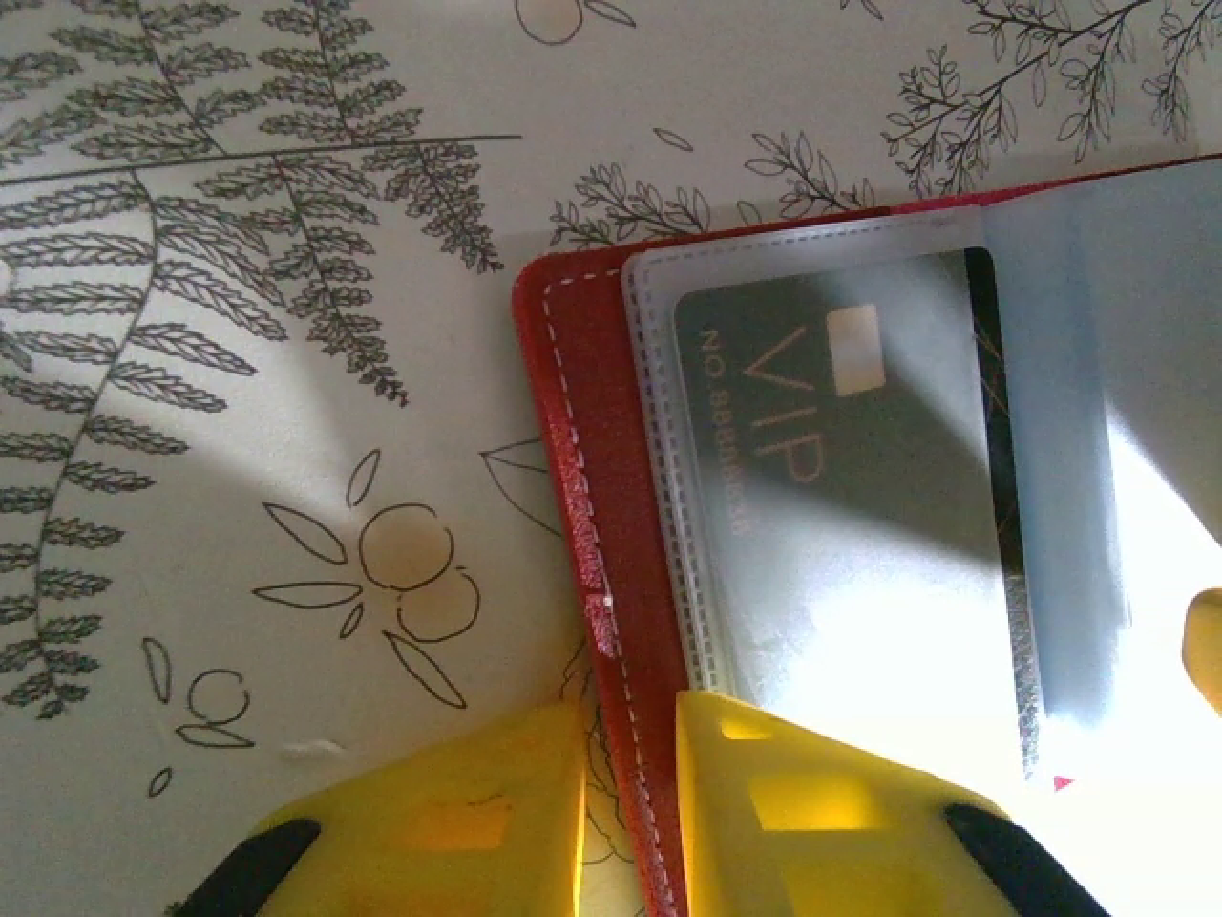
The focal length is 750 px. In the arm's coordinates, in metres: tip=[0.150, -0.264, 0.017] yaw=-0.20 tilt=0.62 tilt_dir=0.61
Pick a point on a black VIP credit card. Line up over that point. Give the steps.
Black VIP credit card: at (846, 390)
Spot straight below the gripper: (631, 732)
Error right in the picture ≈ 0.028 m
Error up in the picture ≈ 0.043 m
Picture right, in the arm's axes = (cos(yaw), sin(yaw)) = (cos(-0.20), sin(-0.20)) = (0.980, -0.199)
Picture up, in the arm's axes = (-sin(yaw), cos(yaw)) = (0.199, 0.980)
Move = error right * picture right + error up * picture up = 0.028 * (0.980, -0.199) + 0.043 * (0.199, 0.980) = (0.036, 0.037) m
New position = tip + move = (0.150, -0.264) + (0.036, 0.037) = (0.186, -0.227) m
Length of the move = sqrt(0.036^2 + 0.037^2) = 0.052 m
Lined up before the move (within 0.02 m)? 0.052 >= 0.02, so no
